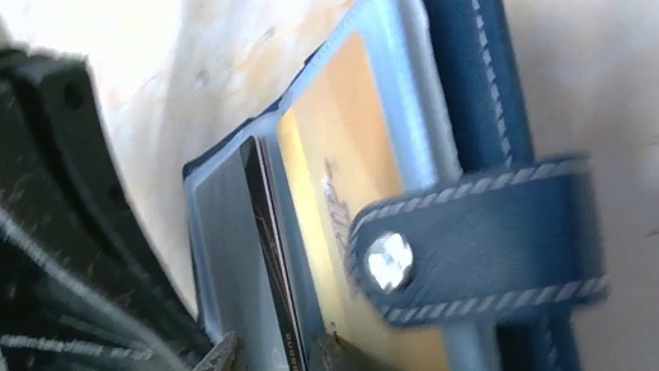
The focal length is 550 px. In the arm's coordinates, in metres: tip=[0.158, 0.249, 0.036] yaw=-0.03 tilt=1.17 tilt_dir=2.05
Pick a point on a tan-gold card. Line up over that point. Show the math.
Tan-gold card: at (339, 163)
Spot straight below the gripper: (292, 342)
Gap right in the picture: about 0.036 m
Gap up in the picture: about 0.040 m
Picture right, in the arm's axes = (cos(yaw), sin(yaw)) = (cos(-0.03), sin(-0.03)) = (1.000, -0.030)
Picture up, in the arm's axes = (-sin(yaw), cos(yaw)) = (0.030, 1.000)
Move = gap right * picture right + gap up * picture up = 0.036 * (1.000, -0.030) + 0.040 * (0.030, 1.000) = (0.037, 0.039) m
Goal = tip + move = (0.158, 0.249) + (0.037, 0.039) = (0.195, 0.288) m
Distance to move = sqrt(0.037^2 + 0.039^2) = 0.054 m
Already lined up (within 0.02 m)? 0.054 >= 0.02, so no
